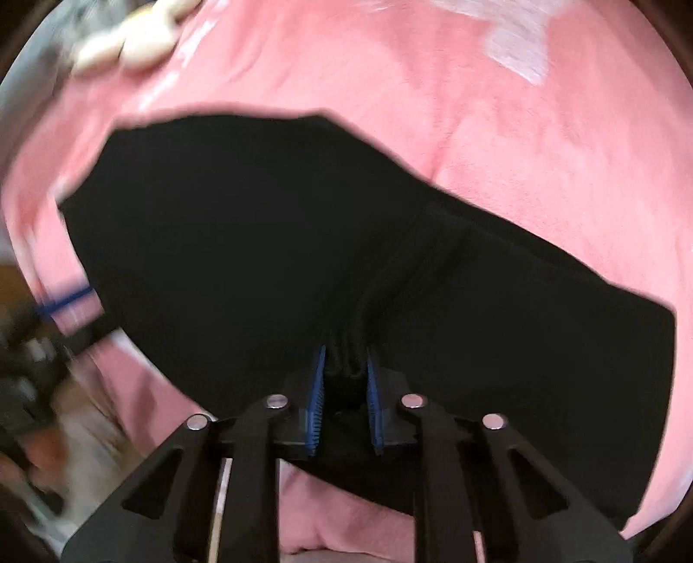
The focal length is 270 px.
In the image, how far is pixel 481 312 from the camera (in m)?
0.138

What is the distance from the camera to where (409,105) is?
0.277 metres

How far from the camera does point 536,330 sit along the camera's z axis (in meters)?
0.133

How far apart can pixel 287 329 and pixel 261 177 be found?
12.0 cm

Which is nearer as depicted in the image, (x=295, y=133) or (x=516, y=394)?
(x=516, y=394)

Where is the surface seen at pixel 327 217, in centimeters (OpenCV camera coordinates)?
(-1.2, -4.4, 17.3)

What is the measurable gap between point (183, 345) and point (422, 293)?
5.74 inches

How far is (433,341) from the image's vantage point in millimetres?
134

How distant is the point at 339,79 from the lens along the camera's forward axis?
0.283 m

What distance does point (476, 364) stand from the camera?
128mm

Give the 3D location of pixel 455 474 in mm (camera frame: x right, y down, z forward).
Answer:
(26, 45, 47)

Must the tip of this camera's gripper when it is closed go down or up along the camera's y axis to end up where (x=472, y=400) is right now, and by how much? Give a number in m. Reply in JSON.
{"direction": "down", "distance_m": 0.025}

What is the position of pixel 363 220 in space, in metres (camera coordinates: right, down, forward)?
(0.011, -0.041, 0.171)

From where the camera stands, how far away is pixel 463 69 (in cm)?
25.6

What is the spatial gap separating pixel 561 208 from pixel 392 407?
249 mm

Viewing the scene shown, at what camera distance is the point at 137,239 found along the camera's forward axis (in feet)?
0.569

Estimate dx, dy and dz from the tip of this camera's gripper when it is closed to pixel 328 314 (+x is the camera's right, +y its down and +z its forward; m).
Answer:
(-0.011, -0.020, 0.016)

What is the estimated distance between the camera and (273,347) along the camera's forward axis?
0.460ft

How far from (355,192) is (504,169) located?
0.173m

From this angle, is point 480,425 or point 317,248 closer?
point 480,425

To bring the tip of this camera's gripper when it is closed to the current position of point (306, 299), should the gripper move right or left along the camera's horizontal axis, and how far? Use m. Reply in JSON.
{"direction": "left", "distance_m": 0.024}

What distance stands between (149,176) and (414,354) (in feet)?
0.929

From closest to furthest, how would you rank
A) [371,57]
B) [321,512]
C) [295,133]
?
[321,512] < [295,133] < [371,57]

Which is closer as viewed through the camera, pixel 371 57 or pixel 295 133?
pixel 295 133

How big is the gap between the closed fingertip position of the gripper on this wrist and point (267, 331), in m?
0.048

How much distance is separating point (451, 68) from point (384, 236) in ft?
1.017

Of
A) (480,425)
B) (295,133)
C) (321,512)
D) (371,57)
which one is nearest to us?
(480,425)
